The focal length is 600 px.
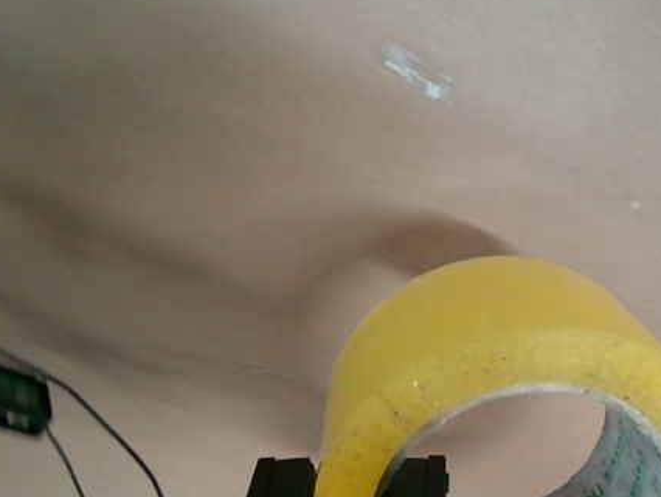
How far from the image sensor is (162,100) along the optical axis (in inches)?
8.20

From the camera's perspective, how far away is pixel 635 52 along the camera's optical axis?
0.206 metres

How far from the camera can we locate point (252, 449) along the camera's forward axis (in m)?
0.260

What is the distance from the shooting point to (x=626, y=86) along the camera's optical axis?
0.688ft

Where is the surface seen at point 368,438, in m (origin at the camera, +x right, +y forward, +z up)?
(0.008, 0.123, -0.040)

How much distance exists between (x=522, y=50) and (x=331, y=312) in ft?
0.391

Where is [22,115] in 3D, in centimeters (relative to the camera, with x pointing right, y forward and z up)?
(-10.0, 20.9, 4.3)

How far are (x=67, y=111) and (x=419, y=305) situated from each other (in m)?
0.140

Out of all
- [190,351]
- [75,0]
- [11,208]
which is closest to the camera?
[75,0]

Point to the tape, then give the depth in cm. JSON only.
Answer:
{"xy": [537, 322], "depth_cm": 11.7}

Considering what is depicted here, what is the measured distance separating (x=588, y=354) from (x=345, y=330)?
0.135 metres

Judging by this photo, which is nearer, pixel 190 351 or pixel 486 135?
pixel 486 135

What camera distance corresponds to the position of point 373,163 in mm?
218

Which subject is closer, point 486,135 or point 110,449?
point 486,135

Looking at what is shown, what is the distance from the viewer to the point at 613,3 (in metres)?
0.201

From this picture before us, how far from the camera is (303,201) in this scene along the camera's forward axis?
22.2cm

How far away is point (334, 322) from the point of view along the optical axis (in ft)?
0.786

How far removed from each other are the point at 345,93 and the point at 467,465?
16.5 cm
